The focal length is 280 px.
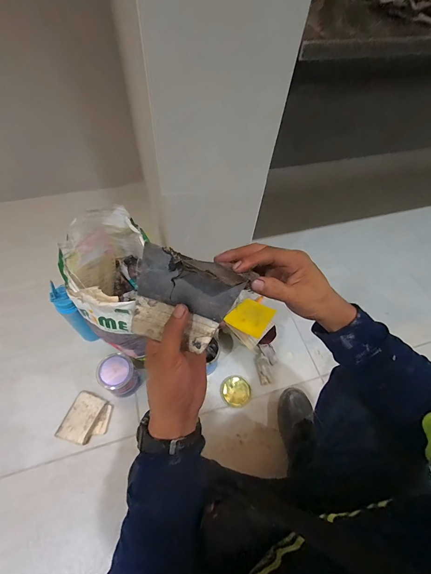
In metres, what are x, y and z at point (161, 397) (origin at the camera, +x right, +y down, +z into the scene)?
(-0.056, 0.114, 0.286)

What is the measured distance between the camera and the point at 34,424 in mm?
810

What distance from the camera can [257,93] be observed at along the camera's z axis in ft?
1.262

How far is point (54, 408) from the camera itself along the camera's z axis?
2.741ft

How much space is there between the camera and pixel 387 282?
55.02 inches

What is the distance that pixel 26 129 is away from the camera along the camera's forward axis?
109.3 centimetres

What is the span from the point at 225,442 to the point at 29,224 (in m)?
1.199

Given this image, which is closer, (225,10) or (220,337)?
(225,10)

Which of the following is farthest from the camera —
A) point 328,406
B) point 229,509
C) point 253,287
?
point 328,406

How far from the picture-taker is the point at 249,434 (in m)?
0.840

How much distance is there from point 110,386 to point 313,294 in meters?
0.662

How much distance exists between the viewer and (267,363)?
942 millimetres

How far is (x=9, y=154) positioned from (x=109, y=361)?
3.305 feet

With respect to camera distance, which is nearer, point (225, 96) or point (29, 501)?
point (225, 96)

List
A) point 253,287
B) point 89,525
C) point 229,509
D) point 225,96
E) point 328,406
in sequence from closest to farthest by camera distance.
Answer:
point 253,287
point 229,509
point 225,96
point 328,406
point 89,525

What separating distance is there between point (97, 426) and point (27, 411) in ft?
0.725

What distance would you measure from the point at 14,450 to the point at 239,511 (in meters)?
0.739

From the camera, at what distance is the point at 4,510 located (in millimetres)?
709

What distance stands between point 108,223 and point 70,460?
0.659 meters

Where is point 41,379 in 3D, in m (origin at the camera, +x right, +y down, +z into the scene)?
(-0.557, 0.297, 0.879)

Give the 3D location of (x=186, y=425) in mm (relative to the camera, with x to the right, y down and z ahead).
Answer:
(-32, 153, 302)

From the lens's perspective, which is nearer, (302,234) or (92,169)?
(92,169)

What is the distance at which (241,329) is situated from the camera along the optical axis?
0.870 meters
